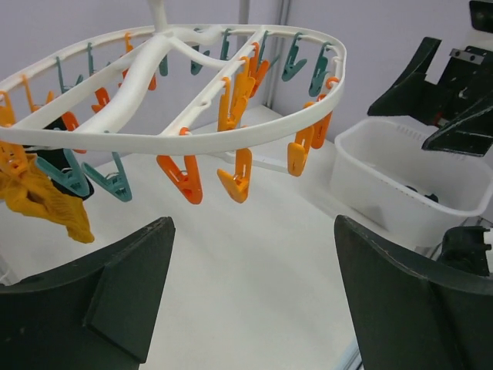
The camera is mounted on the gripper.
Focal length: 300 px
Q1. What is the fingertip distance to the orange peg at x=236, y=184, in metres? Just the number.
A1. 0.10

